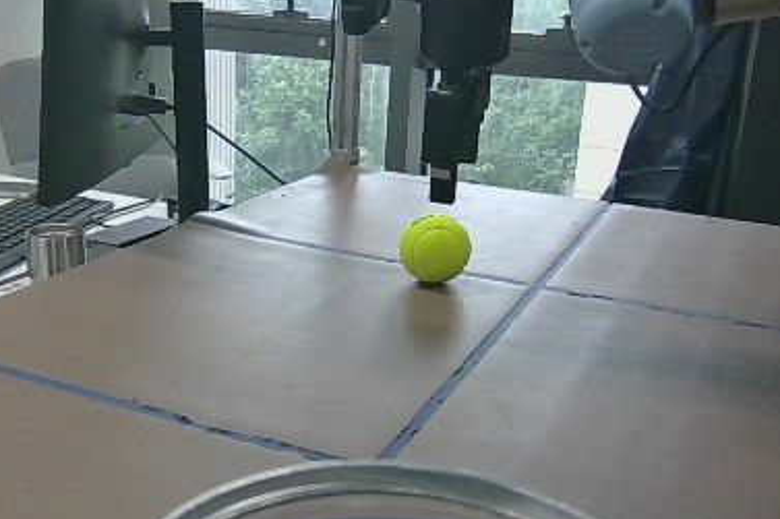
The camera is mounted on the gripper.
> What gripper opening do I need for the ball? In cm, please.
Approx. 6.4 cm.
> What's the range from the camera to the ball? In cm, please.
Approx. 88.8 cm.
